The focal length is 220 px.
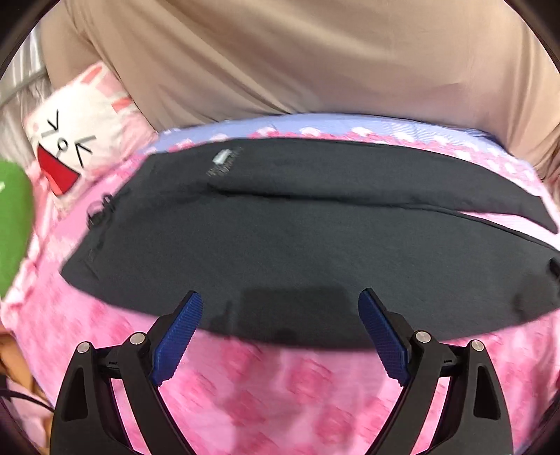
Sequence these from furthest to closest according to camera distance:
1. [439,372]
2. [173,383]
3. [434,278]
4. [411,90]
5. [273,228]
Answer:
[411,90] > [273,228] > [434,278] > [173,383] > [439,372]

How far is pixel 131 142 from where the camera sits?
0.46 m

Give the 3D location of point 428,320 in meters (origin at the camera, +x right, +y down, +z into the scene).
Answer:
(0.129, 0.074, 0.145)

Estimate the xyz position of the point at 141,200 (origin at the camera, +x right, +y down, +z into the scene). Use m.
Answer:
(-0.209, -0.052, 0.276)

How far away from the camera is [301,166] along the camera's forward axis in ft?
0.97

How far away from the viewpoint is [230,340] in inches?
6.25

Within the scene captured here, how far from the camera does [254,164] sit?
313mm

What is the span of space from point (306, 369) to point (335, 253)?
0.11m

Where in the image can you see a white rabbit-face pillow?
(76, 139)

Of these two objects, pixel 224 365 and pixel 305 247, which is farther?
pixel 305 247

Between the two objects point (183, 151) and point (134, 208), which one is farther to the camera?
point (183, 151)

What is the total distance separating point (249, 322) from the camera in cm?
16.6

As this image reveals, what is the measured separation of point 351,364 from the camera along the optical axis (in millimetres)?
138

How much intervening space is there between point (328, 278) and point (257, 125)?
0.39 m

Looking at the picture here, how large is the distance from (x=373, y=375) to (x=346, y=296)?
72 mm

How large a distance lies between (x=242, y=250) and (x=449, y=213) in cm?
25.6

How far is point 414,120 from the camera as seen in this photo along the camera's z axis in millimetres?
385

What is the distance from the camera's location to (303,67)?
1.065ft

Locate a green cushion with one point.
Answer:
[11, 227]
